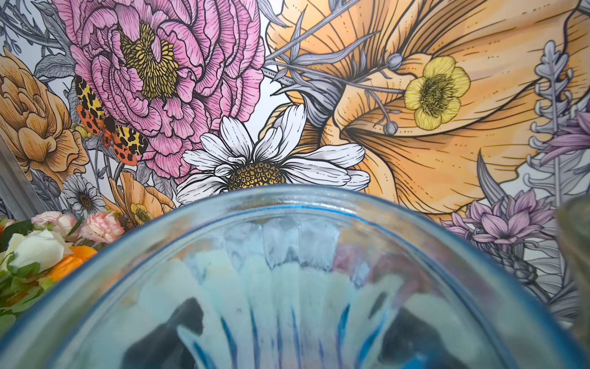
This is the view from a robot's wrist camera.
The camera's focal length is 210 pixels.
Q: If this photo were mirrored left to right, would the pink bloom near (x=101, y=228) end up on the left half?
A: no
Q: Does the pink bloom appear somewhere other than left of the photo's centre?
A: no
